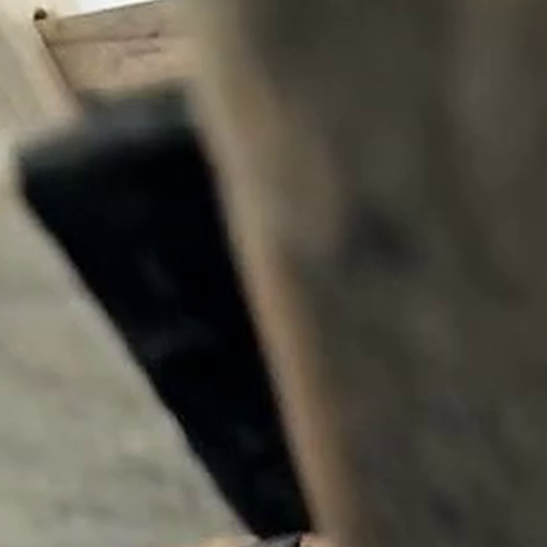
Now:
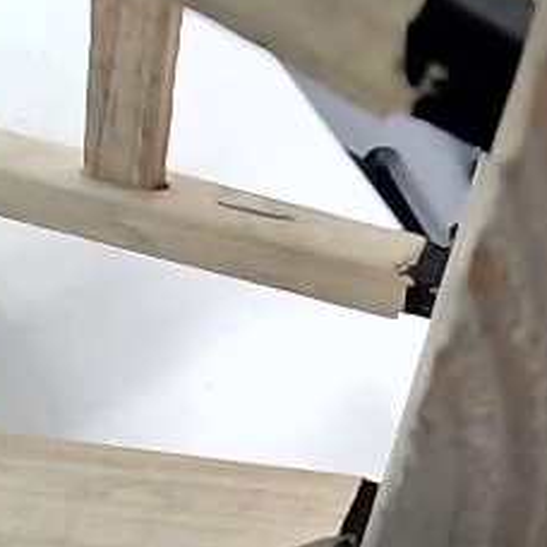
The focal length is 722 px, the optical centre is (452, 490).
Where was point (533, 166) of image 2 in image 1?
moved
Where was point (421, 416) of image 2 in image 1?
moved
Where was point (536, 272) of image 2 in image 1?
moved
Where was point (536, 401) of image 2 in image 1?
moved
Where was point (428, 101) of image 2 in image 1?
moved
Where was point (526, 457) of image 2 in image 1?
moved
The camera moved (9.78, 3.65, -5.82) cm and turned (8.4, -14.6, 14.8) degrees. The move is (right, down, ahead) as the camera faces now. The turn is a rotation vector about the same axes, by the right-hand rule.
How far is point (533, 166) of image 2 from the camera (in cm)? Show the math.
Same point in image 1: it moved, so can't triangulate
Estimated depth: about 6.2 cm
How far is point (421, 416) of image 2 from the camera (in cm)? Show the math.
Same point in image 1: it moved, so can't triangulate
Estimated depth: about 7.4 cm
